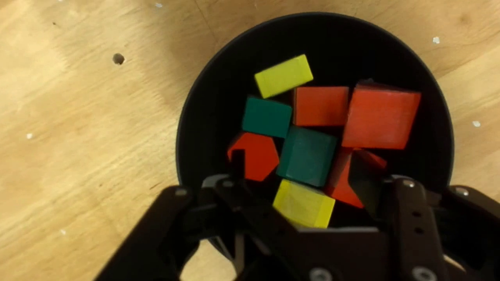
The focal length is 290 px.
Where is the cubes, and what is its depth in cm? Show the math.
Position in the image: (307, 156)
Endpoints: (299, 182), (313, 131)
Apparent size = sqrt((313 - 299)^2 + (182 - 131)^2) = 53 px
Actual size: about 3.9 cm
Depth = focal length * actual size / apparent size = 290 * 3.9 / 53 = 21.3 cm
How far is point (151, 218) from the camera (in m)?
0.098
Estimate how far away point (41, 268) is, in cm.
25.8
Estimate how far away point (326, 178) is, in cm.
21.3
